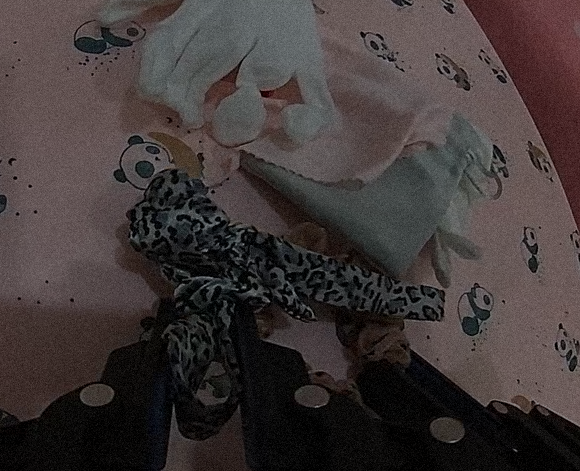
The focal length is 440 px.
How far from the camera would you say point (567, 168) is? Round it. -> roughly 16 inches
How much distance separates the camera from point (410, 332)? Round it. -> roughly 7 inches
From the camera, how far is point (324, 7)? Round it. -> roughly 9 inches
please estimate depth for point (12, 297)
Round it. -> roughly 5 inches
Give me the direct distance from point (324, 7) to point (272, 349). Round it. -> roughly 9 inches
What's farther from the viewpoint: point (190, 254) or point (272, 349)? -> point (190, 254)
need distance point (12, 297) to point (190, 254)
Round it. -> roughly 2 inches
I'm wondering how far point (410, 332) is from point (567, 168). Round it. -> roughly 14 inches
